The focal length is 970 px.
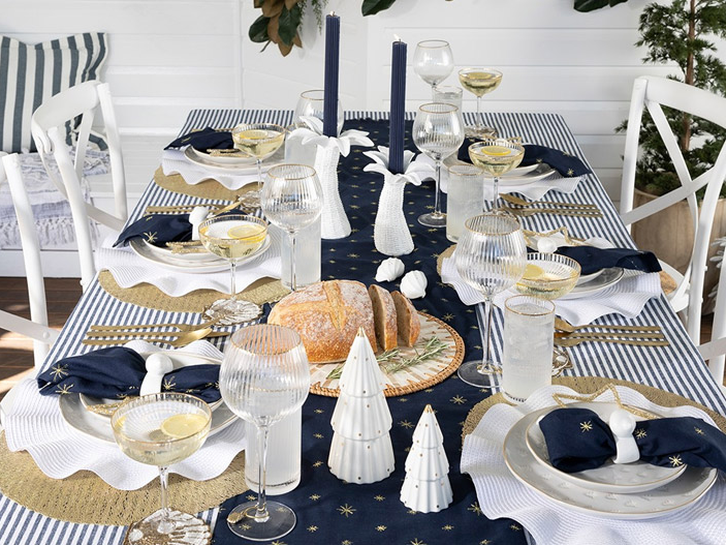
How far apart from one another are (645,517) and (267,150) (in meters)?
1.28

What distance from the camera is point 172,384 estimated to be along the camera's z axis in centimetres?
126

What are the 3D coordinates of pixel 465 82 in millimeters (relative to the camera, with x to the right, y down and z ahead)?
(270, -502, 2559)

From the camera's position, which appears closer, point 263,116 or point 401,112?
point 401,112

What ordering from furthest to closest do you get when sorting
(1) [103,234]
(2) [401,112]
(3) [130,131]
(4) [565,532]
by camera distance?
(3) [130,131]
(1) [103,234]
(2) [401,112]
(4) [565,532]

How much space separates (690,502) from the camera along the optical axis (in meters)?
1.05

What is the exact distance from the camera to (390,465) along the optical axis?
3.80 ft

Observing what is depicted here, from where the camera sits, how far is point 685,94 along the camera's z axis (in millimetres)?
2494

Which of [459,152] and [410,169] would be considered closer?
[410,169]

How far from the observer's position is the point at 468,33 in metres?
3.72

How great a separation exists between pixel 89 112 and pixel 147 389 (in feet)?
4.89

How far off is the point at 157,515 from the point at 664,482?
0.56m

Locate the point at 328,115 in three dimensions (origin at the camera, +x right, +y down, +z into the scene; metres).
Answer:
(-0.07, -0.30, 1.88)

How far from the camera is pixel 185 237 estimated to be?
181 centimetres

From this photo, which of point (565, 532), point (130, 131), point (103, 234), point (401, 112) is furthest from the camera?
point (130, 131)

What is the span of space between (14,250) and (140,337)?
2521 mm

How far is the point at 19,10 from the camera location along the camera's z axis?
14.0 ft

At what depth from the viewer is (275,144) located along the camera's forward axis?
2076 millimetres

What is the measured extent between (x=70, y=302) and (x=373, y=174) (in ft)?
5.82

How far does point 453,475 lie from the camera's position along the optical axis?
3.80ft

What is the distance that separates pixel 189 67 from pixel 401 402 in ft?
11.0

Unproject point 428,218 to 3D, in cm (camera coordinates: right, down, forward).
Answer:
(14, -11, 206)

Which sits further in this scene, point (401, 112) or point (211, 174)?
point (211, 174)
